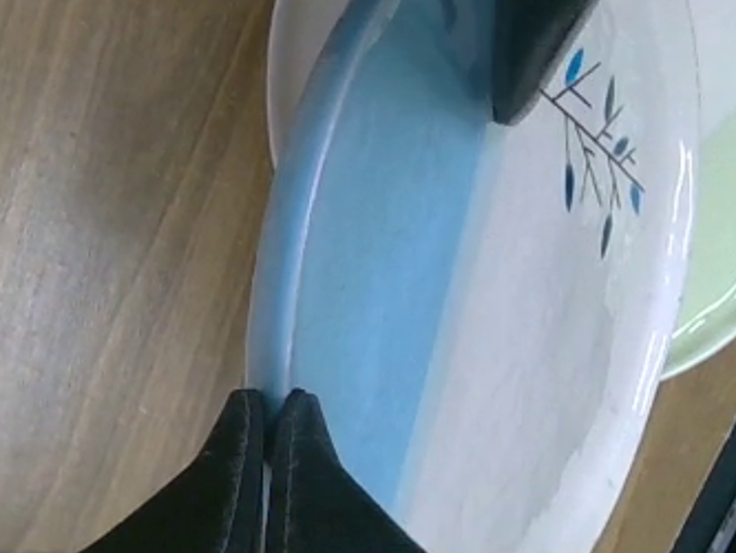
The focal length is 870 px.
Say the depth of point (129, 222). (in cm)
27.7 centimetres
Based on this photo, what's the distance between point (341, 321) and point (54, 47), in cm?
15.7 centimetres
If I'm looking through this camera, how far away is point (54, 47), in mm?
262 millimetres
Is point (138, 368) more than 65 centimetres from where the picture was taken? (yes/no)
no
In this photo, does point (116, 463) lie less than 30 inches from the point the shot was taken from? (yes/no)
yes
